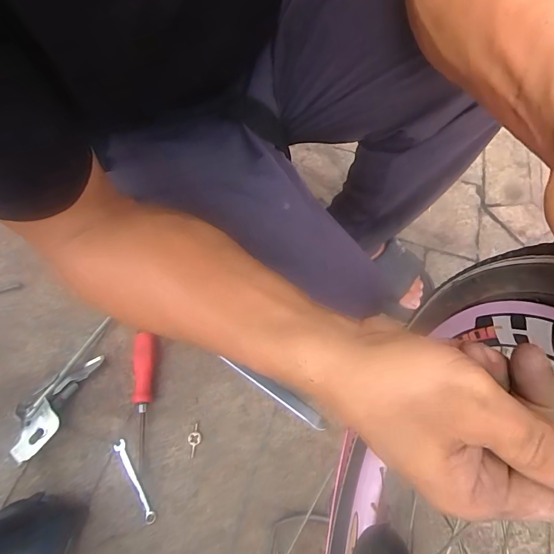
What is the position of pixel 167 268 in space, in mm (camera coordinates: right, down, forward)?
(-67, -5, 229)

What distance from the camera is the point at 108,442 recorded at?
20.22 inches

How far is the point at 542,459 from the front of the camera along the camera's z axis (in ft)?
0.467

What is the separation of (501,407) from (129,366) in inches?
21.09

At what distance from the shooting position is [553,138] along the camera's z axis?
16.7cm

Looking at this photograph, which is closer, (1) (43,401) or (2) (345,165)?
(1) (43,401)

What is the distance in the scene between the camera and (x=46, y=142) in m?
0.220

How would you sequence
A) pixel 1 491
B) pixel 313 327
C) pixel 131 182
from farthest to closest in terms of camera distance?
pixel 1 491 → pixel 131 182 → pixel 313 327

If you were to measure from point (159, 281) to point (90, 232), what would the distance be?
6.3 centimetres

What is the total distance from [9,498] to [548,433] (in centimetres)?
58.4

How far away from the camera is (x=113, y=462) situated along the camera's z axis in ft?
1.657

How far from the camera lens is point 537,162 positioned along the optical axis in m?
0.813

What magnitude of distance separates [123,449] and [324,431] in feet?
0.928

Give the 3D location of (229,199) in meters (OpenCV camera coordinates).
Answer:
(-0.045, -0.074, 0.353)

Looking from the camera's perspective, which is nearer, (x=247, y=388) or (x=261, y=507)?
(x=261, y=507)

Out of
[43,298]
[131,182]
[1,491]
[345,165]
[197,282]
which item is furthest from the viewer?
[345,165]

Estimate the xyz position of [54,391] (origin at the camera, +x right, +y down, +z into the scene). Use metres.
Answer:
(-0.305, 0.157, 0.513)

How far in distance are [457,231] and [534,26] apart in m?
0.603

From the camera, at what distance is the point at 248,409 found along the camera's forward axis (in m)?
0.555

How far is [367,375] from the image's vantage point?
0.164 m

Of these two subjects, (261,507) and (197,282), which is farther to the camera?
(261,507)

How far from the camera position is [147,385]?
53.1 cm

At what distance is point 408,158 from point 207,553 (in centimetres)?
52.8
